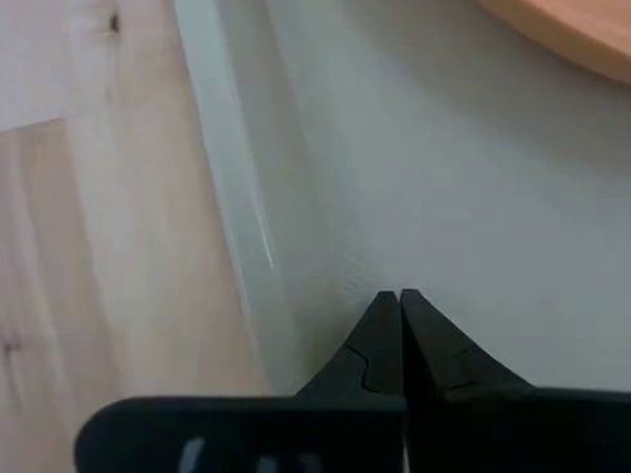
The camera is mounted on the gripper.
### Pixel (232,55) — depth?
roughly 4.6 inches

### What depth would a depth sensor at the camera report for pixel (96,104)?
roughly 4.7 inches

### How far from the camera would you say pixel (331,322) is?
roughly 4.2 inches

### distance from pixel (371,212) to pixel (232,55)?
roughly 2.2 inches

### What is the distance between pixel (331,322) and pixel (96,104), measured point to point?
roughly 3.4 inches

